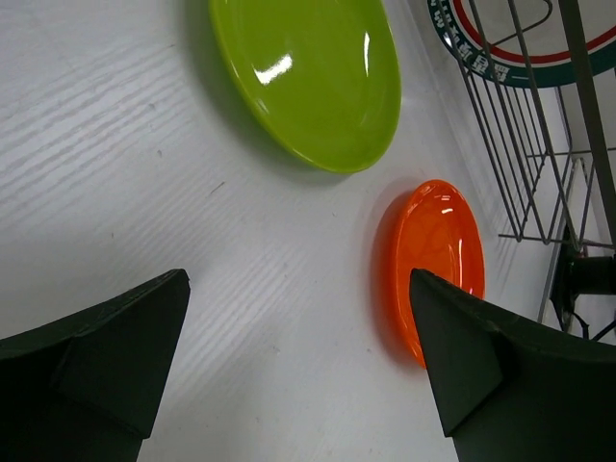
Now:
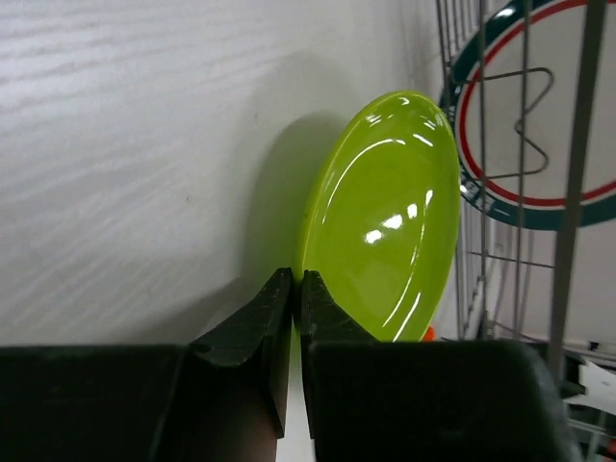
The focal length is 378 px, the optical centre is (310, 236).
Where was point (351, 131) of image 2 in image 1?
out of view
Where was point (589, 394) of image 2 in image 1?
out of view
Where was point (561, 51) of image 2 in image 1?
out of view
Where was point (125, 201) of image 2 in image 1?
[123, 41]
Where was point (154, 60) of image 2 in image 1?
out of view
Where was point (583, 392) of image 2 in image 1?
out of view
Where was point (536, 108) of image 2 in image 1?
out of view
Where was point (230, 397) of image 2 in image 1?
on the gripper
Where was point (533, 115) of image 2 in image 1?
out of view
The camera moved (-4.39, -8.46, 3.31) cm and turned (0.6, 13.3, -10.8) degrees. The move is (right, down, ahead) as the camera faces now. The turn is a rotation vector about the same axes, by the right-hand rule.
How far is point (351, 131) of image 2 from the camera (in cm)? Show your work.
In image 1: out of view, so can't triangulate
Depth by eye ≈ 14.3 cm
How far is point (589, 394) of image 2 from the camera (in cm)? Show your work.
In image 1: out of view, so can't triangulate
Depth by eye ≈ 56.7 cm
